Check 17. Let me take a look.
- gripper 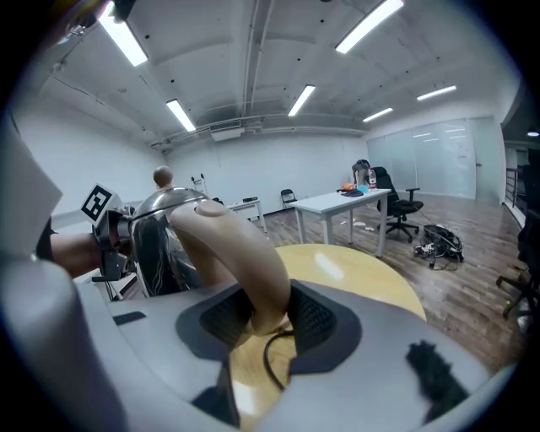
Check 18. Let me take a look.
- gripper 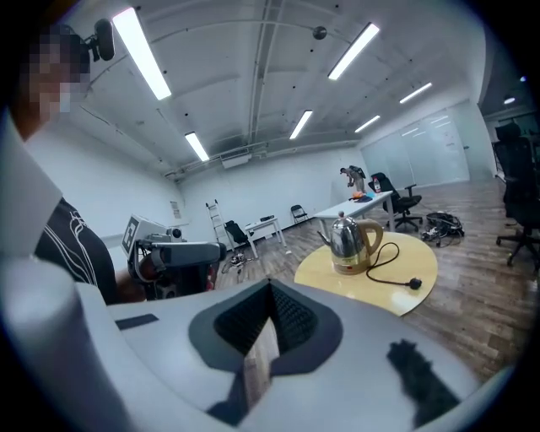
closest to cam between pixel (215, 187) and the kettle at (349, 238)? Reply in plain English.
Between pixel (215, 187) and the kettle at (349, 238), the one more in the foreground is the kettle at (349, 238).
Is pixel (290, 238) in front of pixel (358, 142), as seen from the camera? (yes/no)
Yes.
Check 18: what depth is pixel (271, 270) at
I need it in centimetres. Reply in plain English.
Measured from the camera, pixel (271, 270) is 219cm away.
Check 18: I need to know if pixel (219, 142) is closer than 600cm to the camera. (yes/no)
Yes.
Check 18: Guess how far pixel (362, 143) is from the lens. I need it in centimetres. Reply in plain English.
The camera is separated from pixel (362, 143) by 502cm.
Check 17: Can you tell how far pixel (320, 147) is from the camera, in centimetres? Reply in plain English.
The camera's distance to pixel (320, 147) comes out to 453cm.
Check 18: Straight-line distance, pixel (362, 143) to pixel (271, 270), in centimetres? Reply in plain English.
Measured in 3D, the distance from pixel (362, 143) to pixel (271, 270) is 699cm.
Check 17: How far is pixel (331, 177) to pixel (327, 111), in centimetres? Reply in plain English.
Measured point to point, pixel (331, 177) and pixel (327, 111) are 268cm apart.
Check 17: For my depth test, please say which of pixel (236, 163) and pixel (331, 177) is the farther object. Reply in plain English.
Of the pair pixel (236, 163) and pixel (331, 177), the one farther out is pixel (331, 177).
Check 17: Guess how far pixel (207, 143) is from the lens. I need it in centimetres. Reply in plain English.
Pixel (207, 143) is at a depth of 365cm.
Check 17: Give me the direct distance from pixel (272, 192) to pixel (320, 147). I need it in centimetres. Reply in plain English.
As the crow flies, pixel (272, 192) to pixel (320, 147) is 275cm.
